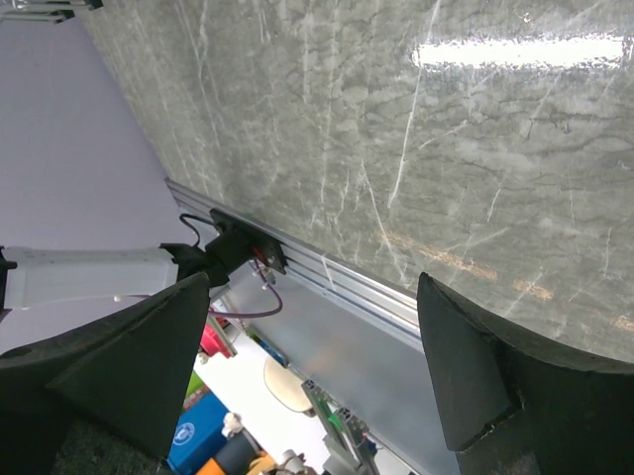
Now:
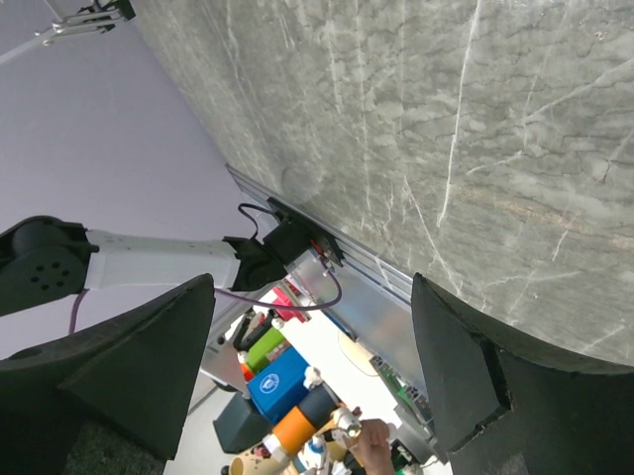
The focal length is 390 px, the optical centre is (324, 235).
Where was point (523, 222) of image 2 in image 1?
[465, 187]
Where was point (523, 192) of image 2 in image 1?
[466, 158]
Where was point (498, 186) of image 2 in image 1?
[446, 156]
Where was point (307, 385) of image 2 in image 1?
[226, 433]
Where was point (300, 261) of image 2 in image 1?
[236, 281]
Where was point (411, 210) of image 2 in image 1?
[364, 195]
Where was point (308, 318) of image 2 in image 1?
[234, 353]
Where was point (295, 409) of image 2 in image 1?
[211, 461]
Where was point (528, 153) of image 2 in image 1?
[472, 121]
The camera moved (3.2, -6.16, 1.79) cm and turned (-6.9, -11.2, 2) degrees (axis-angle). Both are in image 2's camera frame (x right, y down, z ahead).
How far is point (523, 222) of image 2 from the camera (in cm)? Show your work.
Match in image 1: (465, 187)
Lens distortion: small
Without the rotation = (465, 187) rotated by (6.9, 11.2, -2) degrees = (561, 124)
Shift in y = 124 - 222 = -98 px
Pixels from centre = 124 - 235 = -111 px
Depth = (focal length * move down - pixels from centre * move ahead) / shift = (390 * (-6.16) - (-111) * 1.79) / (-98) = (-2402.4 - (-198.69)) / (-98) = -2203.71 / (-98) = 22.5 cm
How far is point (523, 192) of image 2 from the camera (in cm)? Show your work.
Match in image 1: (466, 158)
Lens distortion: small
Without the rotation = (466, 158) rotated by (6.9, 11.2, -2) degrees = (563, 90)
Shift in y = 90 - 192 = -102 px
Pixels from centre = 90 - 235 = -145 px
Depth = (focal length * move down - pixels from centre * move ahead) / shift = (390 * (-6.16) - (-145) * 1.79) / (-102) = (-2402.4 - (-259.55)) / (-102) = -2142.85 / (-102) = 21.0 cm
